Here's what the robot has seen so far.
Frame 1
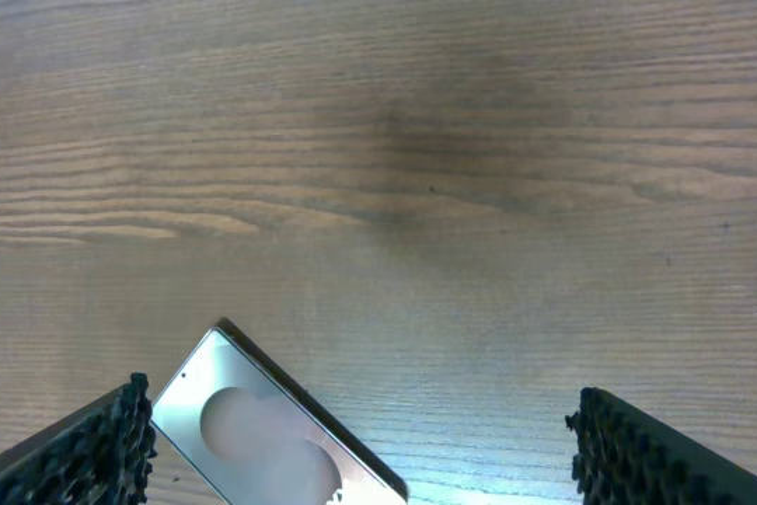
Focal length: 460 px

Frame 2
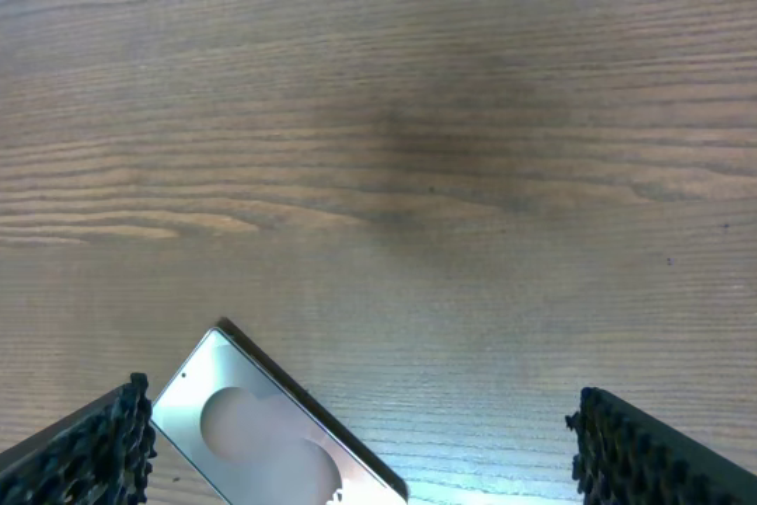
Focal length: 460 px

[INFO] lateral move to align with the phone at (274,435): Left by 0.06 m.
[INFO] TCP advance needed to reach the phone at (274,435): 0.13 m.
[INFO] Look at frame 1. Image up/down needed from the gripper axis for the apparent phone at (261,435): Down.
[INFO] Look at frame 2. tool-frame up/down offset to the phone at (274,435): Down by 0.15 m.
